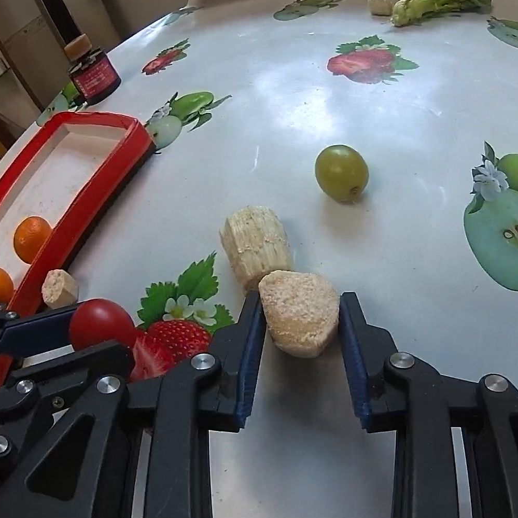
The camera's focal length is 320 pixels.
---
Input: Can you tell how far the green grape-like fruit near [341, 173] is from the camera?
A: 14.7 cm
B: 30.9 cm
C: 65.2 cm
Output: A
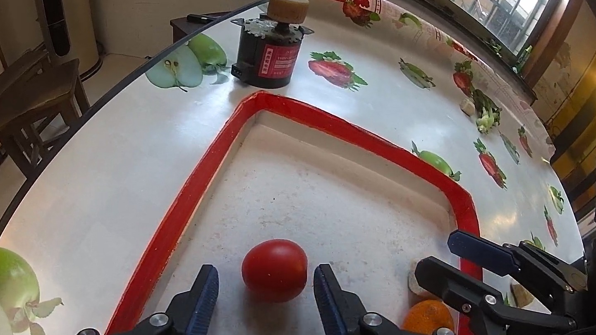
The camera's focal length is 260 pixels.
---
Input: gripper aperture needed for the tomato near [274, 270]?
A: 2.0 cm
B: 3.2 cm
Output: B
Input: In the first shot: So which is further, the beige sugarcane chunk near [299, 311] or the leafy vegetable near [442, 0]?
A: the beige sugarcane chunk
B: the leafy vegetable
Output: B
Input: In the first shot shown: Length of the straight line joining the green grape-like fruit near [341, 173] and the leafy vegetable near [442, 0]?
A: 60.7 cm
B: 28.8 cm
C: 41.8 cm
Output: B
